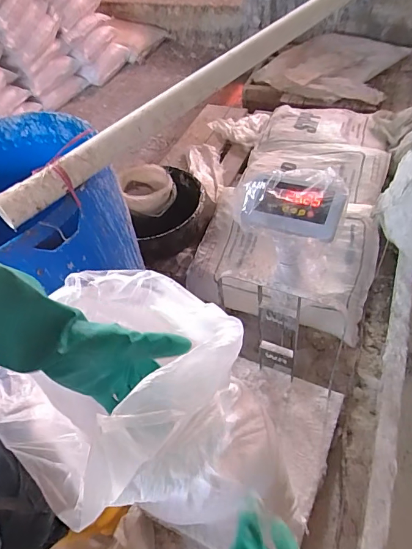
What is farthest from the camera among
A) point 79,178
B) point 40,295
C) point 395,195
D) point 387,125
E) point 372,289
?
point 387,125

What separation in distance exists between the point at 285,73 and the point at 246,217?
1942 mm

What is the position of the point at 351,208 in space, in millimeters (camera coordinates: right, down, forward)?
(527, -239, 1455)

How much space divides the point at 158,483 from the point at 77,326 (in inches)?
7.47

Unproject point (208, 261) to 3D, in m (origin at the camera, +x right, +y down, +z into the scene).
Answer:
(0.008, -0.045, 1.438)

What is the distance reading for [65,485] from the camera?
425 mm

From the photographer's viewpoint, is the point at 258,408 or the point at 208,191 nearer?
the point at 258,408

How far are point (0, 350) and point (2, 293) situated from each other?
0.208 feet

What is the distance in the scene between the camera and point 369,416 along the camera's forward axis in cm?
119.9

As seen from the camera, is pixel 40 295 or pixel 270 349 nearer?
pixel 40 295

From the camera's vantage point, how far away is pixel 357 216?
56.27 inches

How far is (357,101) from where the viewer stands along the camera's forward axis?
2215 millimetres

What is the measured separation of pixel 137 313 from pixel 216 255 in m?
0.83

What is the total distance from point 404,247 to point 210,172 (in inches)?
34.34

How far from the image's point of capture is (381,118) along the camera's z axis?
1937 millimetres

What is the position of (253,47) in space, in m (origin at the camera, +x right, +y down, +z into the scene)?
(0.117, -0.553, 0.978)

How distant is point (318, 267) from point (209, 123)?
4.844 ft

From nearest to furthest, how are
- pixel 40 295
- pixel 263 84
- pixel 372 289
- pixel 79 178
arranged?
pixel 40 295
pixel 79 178
pixel 372 289
pixel 263 84

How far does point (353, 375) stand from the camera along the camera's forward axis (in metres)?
1.31

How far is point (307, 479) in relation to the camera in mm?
1028

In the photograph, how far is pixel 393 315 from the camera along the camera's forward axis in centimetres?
119.1

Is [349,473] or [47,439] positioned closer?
[47,439]

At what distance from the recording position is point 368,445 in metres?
1.15
